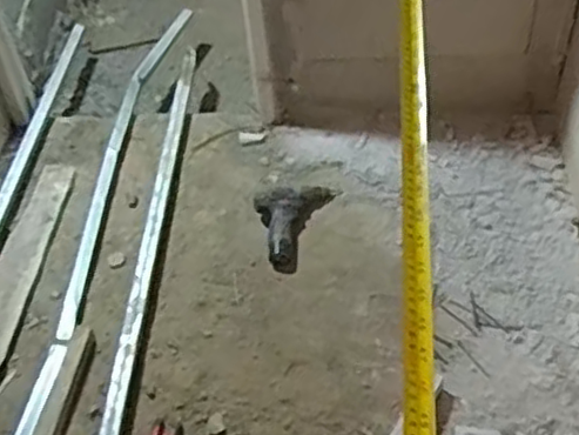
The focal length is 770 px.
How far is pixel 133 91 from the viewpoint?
215.9cm

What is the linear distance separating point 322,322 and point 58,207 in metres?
0.737

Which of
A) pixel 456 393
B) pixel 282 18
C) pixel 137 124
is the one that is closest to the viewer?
pixel 456 393

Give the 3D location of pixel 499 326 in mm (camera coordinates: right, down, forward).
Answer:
(435, 225, 1603)

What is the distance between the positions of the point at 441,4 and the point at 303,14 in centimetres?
32.2

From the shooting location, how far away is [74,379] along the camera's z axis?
155.9cm

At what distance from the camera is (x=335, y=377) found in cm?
153.6

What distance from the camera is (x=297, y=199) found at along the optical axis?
1843 millimetres

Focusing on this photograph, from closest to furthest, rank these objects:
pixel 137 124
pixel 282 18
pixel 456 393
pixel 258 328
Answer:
pixel 456 393 → pixel 258 328 → pixel 282 18 → pixel 137 124

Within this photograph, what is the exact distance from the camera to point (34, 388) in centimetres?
153.7

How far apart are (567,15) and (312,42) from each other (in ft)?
1.948

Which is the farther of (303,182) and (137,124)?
(137,124)

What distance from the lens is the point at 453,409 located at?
146.1 centimetres

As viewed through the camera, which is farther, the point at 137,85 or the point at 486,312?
the point at 137,85

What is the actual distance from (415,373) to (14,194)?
1579 mm

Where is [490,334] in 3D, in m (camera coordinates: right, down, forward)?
(0.413, 0.240, 1.591)

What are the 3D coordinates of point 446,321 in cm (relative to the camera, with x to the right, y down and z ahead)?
(33.0, 21.8, 162.3)

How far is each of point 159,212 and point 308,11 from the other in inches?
23.08

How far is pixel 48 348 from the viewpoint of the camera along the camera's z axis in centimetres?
159.5

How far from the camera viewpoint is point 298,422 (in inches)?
58.84

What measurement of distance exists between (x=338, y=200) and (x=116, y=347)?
0.633 m

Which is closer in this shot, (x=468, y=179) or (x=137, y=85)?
(x=468, y=179)

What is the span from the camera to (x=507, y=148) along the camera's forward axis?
6.505 ft
